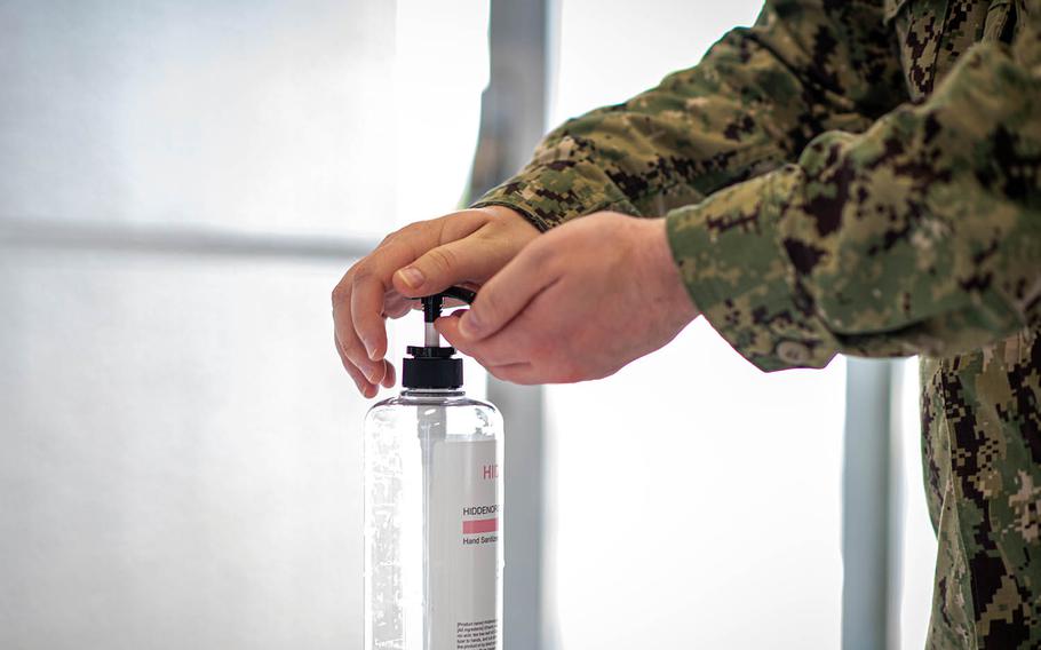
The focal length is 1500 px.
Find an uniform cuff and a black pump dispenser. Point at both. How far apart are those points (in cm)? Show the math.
Uniform cuff: at (749, 275), depth ≈ 90.7 cm
Black pump dispenser: at (431, 353), depth ≈ 108.0 cm
Offset in the image plane ≈ 20.9 cm
Depth offset = 108.0 - 90.7 = 17.3 cm
Distance = sqrt(offset in the image plane^2 + depth offset^2) = sqrt(20.9^2 + 17.3^2) = 27.1 cm
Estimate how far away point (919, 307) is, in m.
0.844
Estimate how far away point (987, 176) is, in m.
0.824
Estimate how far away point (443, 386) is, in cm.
108.5
